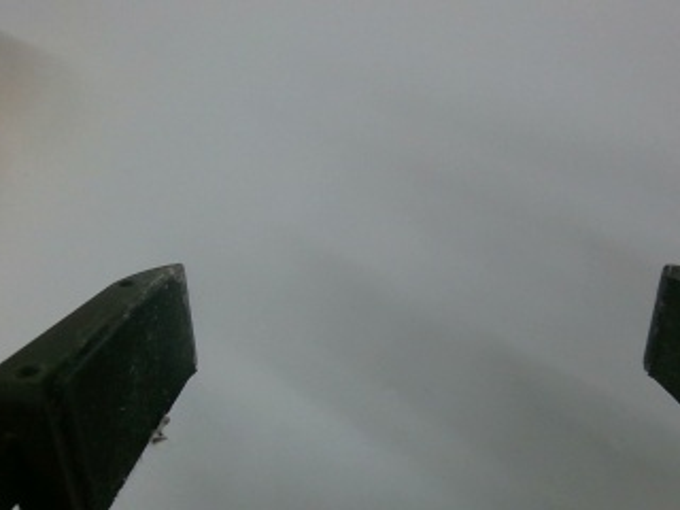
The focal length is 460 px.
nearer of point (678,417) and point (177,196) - Point (678,417)
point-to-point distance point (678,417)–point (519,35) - 14.4 cm
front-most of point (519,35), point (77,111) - Point (519,35)
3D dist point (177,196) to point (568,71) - 15.0 cm
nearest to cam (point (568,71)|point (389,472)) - Point (389,472)
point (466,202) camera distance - 14.7 cm
